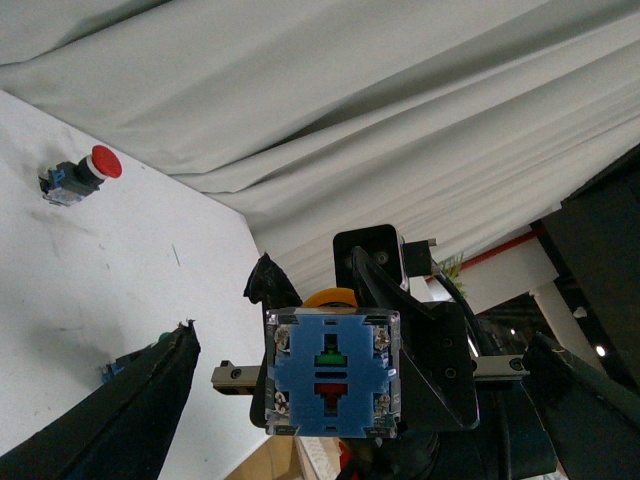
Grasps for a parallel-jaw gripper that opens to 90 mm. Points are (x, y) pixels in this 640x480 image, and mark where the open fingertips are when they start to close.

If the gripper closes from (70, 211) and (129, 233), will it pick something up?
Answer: No

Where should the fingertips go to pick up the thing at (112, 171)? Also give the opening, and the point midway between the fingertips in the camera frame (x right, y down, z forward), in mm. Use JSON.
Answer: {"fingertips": [[69, 148], [106, 195]], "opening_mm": 59, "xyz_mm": [-248, -78, 423]}

